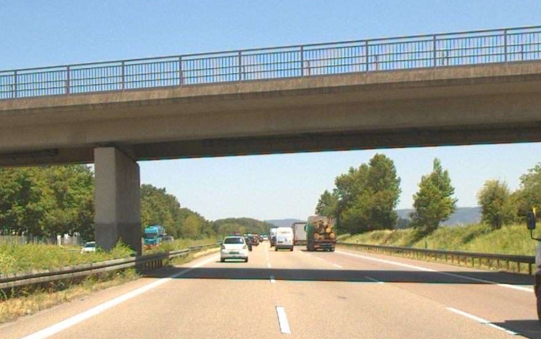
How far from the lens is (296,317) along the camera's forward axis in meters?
19.2

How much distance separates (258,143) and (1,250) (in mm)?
21940

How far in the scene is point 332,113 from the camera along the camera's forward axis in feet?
124

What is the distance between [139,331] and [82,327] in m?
1.15

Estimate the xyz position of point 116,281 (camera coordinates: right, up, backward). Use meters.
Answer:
(-5.15, -3.54, -32.89)

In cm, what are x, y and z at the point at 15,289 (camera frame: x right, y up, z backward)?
(-517, -232, -1999)

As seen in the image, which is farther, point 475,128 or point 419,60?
point 475,128

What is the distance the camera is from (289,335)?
1556cm

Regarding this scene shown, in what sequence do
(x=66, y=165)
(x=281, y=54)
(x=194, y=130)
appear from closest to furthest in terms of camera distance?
(x=281, y=54)
(x=194, y=130)
(x=66, y=165)

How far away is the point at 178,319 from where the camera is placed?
18.7 metres

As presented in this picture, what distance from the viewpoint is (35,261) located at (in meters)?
23.5

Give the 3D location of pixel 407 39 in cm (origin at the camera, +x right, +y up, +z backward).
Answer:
(479, 430, -3507)

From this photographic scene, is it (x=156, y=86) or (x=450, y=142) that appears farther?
(x=450, y=142)

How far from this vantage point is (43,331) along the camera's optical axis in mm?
16445

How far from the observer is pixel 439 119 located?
36651mm

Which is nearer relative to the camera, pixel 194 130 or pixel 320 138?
pixel 194 130

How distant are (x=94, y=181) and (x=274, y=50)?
963cm

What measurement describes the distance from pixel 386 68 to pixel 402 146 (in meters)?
9.21

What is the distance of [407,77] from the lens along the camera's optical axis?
34720mm

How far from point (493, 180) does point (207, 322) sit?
5870 cm

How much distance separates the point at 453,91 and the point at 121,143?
1410 cm

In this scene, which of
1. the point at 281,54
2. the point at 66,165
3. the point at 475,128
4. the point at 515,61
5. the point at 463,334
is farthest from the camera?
the point at 66,165

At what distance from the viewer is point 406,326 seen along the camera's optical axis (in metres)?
17.2
